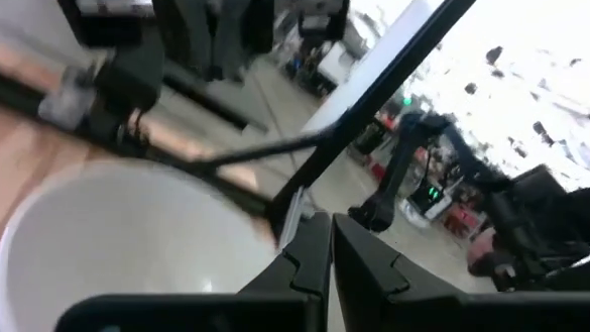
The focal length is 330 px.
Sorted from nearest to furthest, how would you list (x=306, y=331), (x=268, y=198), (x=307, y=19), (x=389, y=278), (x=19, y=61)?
1. (x=306, y=331)
2. (x=389, y=278)
3. (x=307, y=19)
4. (x=19, y=61)
5. (x=268, y=198)

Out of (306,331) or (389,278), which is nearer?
(306,331)

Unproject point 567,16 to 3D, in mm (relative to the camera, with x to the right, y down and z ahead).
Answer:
(2486, -1363, 2917)

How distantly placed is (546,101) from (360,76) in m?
1.997

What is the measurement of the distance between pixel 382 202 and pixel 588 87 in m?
3.558

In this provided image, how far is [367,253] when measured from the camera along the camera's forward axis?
74 mm

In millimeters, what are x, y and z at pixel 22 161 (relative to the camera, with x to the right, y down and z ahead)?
(-341, -5, 412)

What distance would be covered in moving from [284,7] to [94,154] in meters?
0.421

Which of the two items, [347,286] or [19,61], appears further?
[19,61]

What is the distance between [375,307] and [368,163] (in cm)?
576.7

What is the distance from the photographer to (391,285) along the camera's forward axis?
0.197ft

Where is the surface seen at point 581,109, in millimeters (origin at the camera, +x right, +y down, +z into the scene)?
(2808, -554, 3116)

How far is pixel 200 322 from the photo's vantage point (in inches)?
1.38

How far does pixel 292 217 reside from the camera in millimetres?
669

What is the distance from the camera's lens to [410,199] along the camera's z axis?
205.30 inches

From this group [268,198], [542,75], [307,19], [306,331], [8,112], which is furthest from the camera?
[542,75]

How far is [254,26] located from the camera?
0.217 m

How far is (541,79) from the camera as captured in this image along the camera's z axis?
11.316ft

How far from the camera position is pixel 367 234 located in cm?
8.6

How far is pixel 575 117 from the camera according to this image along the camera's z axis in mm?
3184

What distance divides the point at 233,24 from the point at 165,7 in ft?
0.162

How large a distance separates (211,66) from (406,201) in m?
5.384

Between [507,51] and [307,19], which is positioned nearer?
[307,19]
